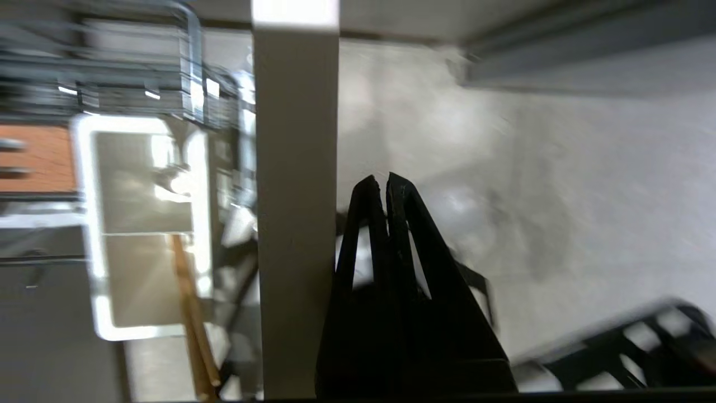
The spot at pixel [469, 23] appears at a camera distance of fifty-eight centimetres.
